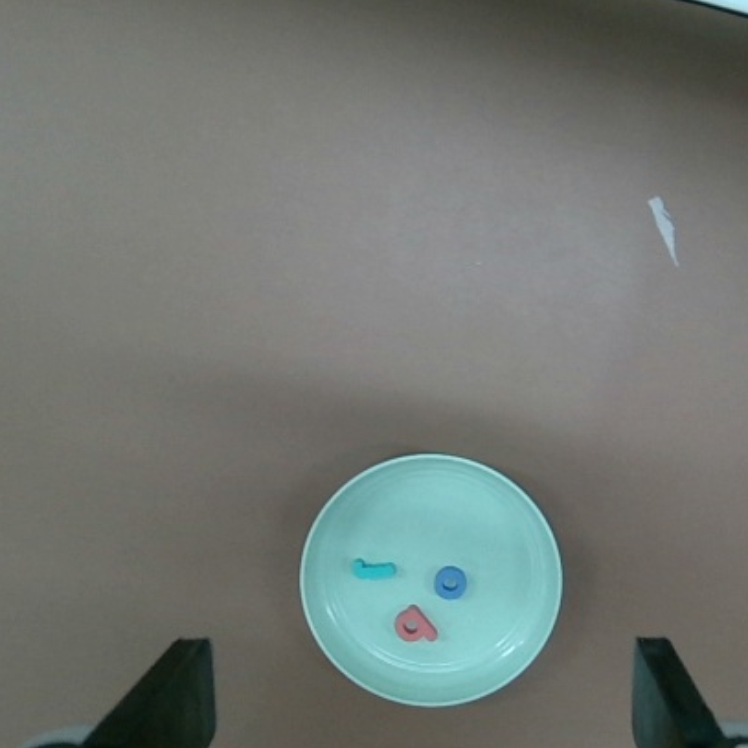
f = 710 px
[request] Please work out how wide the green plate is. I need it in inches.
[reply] ~7.7 inches
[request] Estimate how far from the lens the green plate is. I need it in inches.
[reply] ~21.8 inches
